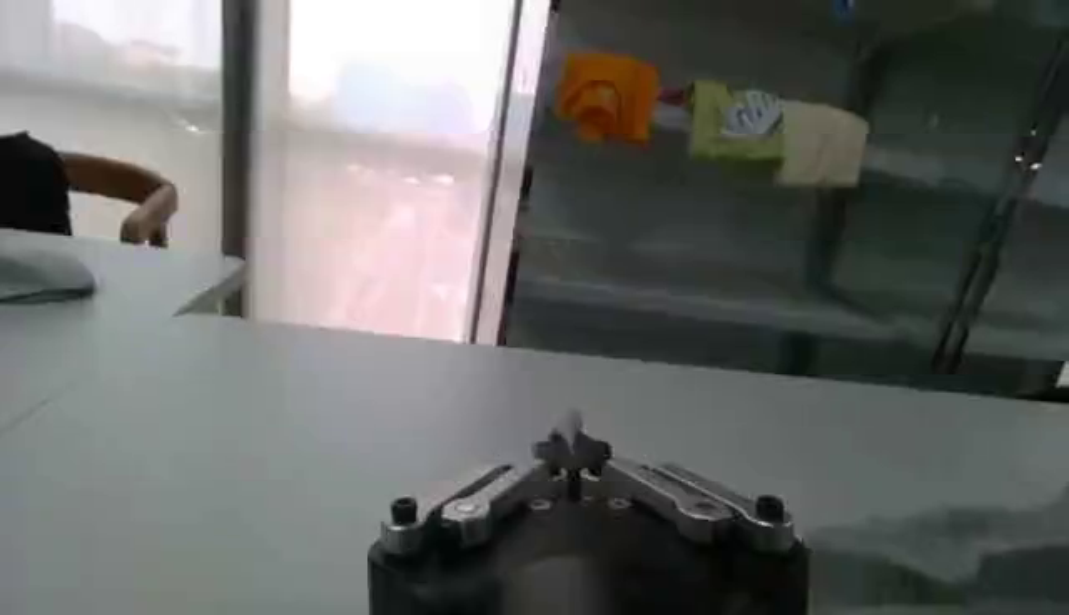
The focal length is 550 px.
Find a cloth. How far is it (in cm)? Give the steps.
Position in the image: (607, 89)
Edges: (558, 91), (651, 105)
Span in the image = √((651 - 558)² + (105 - 91)²) = 94 px
Physical span ≈ 17.0 cm
Depth = focal length × physical span / span in the image = 550 × 17.0 / 94 = 99.5 cm
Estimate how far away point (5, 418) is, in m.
0.315
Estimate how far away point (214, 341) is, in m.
0.450
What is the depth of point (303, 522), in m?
0.279
